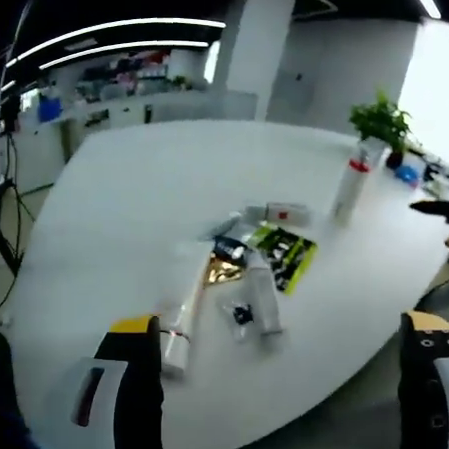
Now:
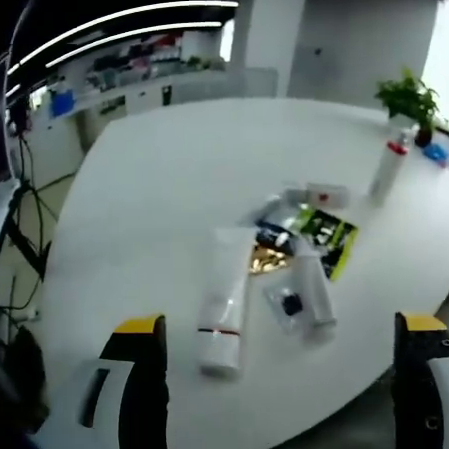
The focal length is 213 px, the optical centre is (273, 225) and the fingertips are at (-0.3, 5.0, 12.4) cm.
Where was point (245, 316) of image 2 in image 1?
[196, 323]
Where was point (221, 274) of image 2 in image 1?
[177, 284]
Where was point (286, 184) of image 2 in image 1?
[248, 202]
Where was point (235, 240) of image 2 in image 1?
[193, 253]
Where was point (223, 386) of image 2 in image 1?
[177, 389]
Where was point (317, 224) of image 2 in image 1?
[275, 240]
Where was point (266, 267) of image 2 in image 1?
[220, 278]
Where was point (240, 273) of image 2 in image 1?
[194, 283]
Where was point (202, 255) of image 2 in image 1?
[162, 266]
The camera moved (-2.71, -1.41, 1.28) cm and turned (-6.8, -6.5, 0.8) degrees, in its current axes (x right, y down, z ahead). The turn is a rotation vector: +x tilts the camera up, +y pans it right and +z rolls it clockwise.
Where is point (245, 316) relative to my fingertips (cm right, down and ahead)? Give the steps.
Match in image 1: (196, 323)
Lens distortion: too large to triangulate
Depth by eye ≈ 21.6 cm
Right of the camera ≈ -3.0 cm
Down from the camera ≈ 9.9 cm
From the fingertips = (right, down, depth) - fingertips = (-3.0, 9.9, 21.6) - (-0.3, 5.0, 12.4) = (-2.7, 4.9, 9.2) cm
Between the fingers? no
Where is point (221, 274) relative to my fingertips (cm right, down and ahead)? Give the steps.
Match in image 1: (177, 284)
Lens distortion: too large to triangulate
Depth by eye ≈ 22.4 cm
Right of the camera ≈ -5.7 cm
Down from the camera ≈ 5.3 cm
From the fingertips = (right, down, depth) - fingertips = (-5.7, 5.3, 22.4) - (-0.3, 5.0, 12.4) = (-5.4, 0.3, 10.0) cm
Between the fingers? no
